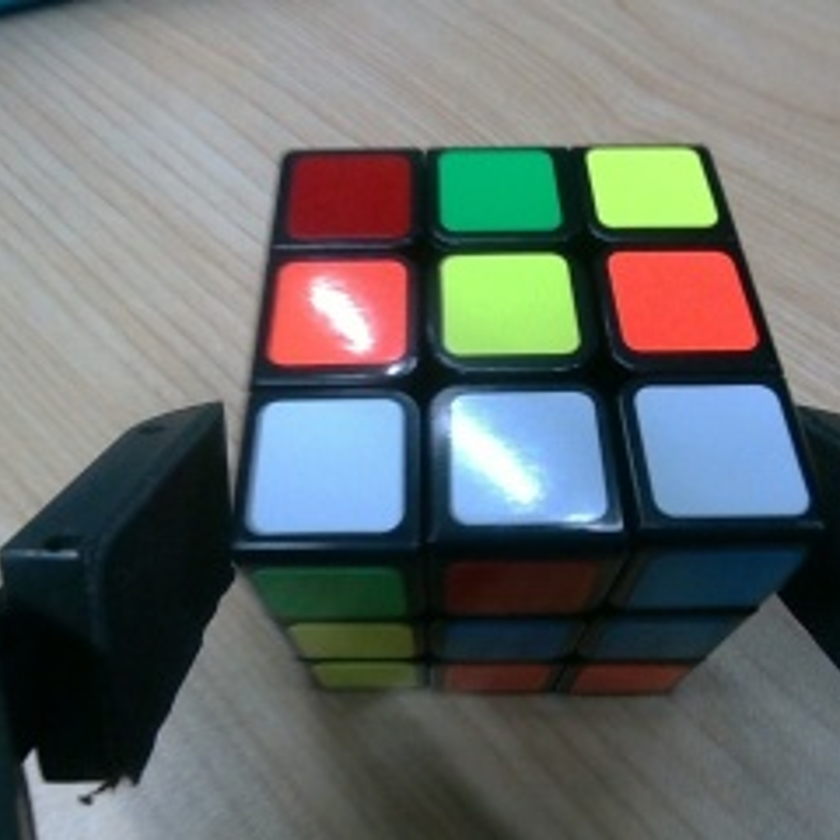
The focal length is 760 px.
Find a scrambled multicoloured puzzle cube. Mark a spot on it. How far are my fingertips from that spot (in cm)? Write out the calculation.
Where the fingertips would meet: at (482, 463), depth: about 11.2 cm
Scrambled multicoloured puzzle cube: at (530, 516), depth: about 6.3 cm
Ahead = object depth - fingertip depth = 6.3 - 11.2 = -4.9 cm
Right of the fingertips: about 0.0 cm
Down from the fingertips: about 0.1 cm
Total distance = sqrt(ahead^2 + right^2 + down^2) = sqrt((-4.9)^2 + 0.0^2 + 0.1^2) = 4.9 cm
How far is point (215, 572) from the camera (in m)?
0.089
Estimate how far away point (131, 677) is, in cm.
6.9
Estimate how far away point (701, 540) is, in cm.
6.2
